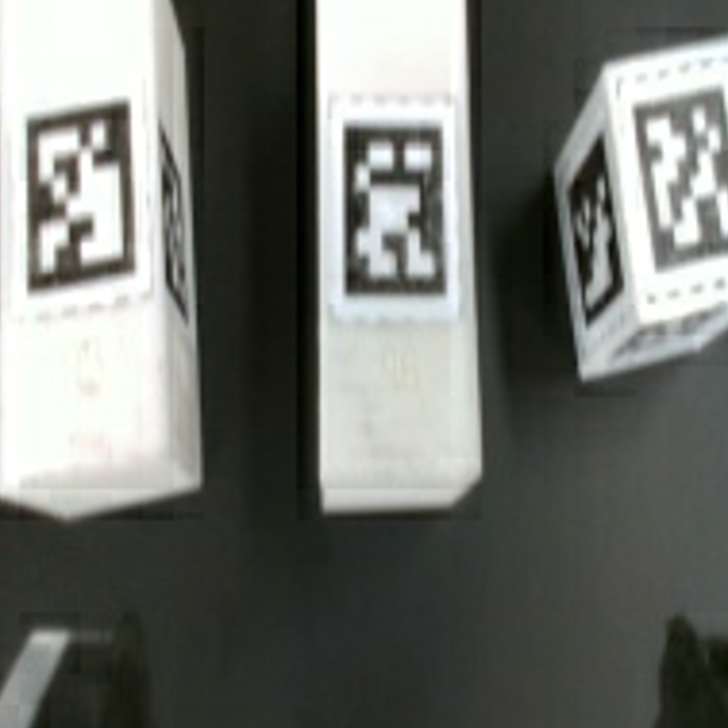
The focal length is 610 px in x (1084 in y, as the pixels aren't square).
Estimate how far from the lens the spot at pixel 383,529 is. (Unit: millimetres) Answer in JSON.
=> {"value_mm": 142}
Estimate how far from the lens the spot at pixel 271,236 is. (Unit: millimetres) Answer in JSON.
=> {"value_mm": 149}
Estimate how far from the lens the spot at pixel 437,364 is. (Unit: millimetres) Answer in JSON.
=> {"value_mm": 117}
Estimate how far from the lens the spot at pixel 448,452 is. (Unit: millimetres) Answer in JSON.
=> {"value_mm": 115}
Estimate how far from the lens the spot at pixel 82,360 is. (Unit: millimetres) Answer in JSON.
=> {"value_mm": 114}
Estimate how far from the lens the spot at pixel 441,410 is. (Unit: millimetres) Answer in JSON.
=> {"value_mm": 116}
